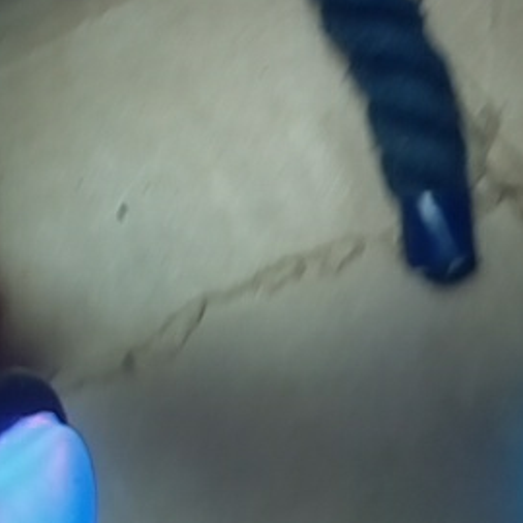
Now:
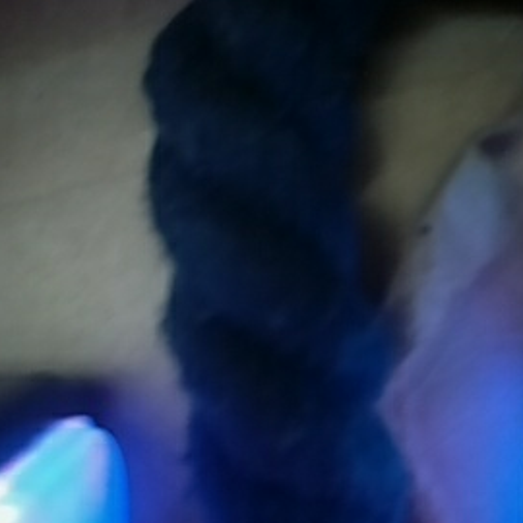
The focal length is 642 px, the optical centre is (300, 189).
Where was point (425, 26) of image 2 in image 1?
out of view
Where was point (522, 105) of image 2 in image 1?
out of view
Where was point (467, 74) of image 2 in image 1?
out of view
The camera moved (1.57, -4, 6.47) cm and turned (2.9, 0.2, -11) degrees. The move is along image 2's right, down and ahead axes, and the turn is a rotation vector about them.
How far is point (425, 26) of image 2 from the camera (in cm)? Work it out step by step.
Same point in image 1: out of view, so can't triangulate
Estimated depth ≈ 6.1 cm
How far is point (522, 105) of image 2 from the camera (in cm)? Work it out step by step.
Same point in image 1: out of view, so can't triangulate
Estimated depth ≈ 6.0 cm
